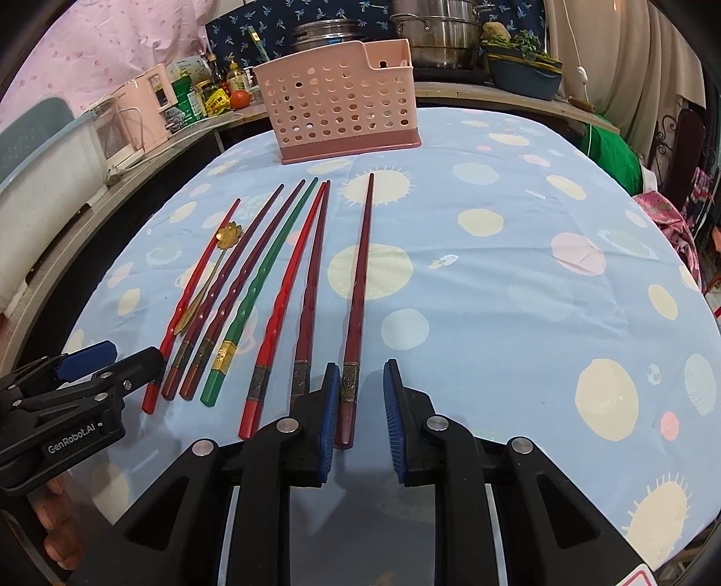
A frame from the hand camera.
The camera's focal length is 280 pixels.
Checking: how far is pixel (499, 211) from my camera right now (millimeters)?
193 mm

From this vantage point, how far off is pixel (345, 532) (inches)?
3.3 in

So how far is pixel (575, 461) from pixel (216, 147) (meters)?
0.855 m

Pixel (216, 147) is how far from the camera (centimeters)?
59.0 cm

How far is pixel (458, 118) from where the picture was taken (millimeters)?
388 mm

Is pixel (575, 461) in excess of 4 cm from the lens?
yes

